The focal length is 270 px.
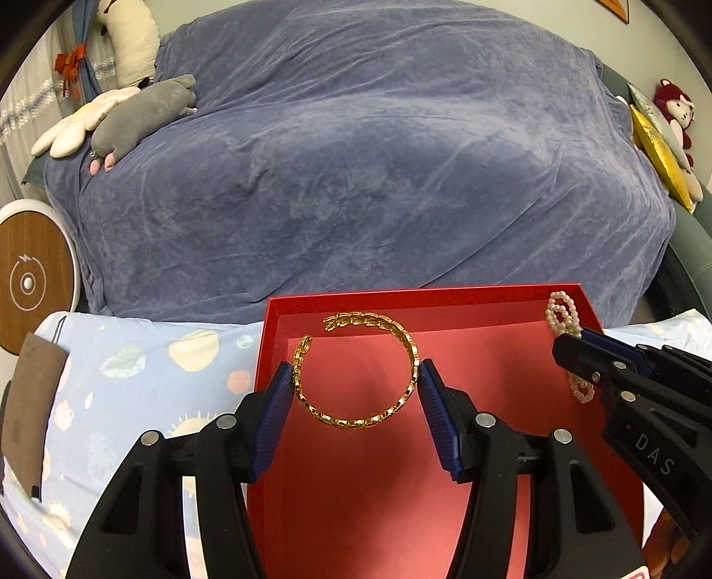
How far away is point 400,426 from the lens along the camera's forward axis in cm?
16.5

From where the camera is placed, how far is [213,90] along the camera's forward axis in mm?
712

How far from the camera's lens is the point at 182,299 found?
72.4cm

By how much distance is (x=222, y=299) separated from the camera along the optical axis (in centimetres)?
72.0

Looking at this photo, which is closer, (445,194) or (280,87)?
(445,194)

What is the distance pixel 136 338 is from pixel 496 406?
31.3 centimetres

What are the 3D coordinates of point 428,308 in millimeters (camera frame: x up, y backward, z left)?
(-6, -184, -48)

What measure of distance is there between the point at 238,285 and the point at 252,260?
3.85 inches

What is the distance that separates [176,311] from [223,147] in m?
0.52

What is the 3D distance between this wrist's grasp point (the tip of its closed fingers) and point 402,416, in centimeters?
6.5

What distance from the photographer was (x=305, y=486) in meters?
0.14

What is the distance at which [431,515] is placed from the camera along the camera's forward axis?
12.7 centimetres

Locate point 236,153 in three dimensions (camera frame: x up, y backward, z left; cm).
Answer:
(31.4, -49.4, 26.2)

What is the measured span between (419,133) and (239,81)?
718 millimetres

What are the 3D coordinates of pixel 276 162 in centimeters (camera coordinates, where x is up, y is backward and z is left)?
(28.0, -49.8, 16.7)

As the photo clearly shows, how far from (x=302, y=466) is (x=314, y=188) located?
0.51 m

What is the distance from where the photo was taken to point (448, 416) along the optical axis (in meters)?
0.08

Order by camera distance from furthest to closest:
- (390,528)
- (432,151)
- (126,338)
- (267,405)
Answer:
(432,151), (126,338), (390,528), (267,405)

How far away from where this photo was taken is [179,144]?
50.2 cm

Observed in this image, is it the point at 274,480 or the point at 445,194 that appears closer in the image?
the point at 274,480

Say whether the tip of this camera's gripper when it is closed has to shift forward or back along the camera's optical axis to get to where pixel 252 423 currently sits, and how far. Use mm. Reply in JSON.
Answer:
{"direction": "back", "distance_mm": 53}

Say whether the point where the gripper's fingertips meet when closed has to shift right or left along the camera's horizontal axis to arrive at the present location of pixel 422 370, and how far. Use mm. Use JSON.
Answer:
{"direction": "right", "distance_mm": 27}

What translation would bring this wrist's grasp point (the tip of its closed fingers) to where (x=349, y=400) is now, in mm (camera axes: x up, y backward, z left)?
(-32, -44, 6)

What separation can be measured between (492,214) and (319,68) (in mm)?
681

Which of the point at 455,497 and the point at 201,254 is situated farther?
the point at 201,254

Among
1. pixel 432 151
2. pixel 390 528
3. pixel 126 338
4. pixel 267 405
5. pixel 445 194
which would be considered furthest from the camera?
pixel 445 194

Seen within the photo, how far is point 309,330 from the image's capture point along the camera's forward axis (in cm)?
19.6
